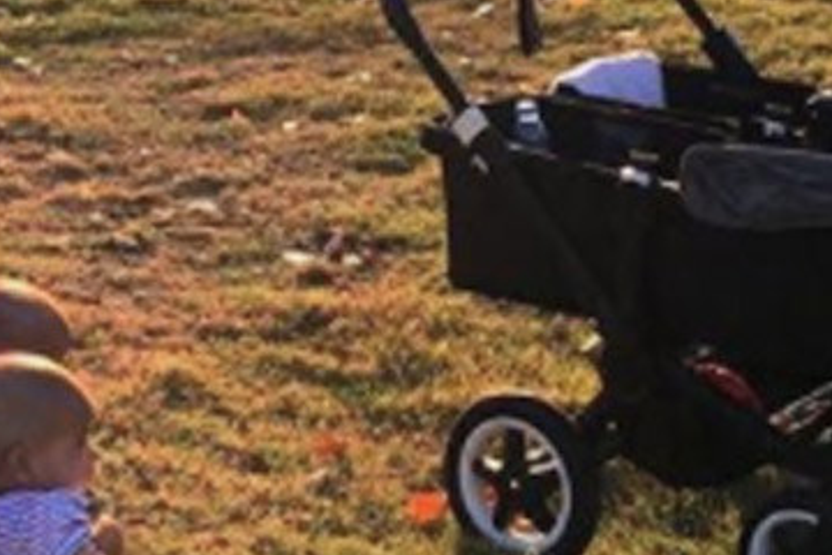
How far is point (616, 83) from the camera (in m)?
4.828
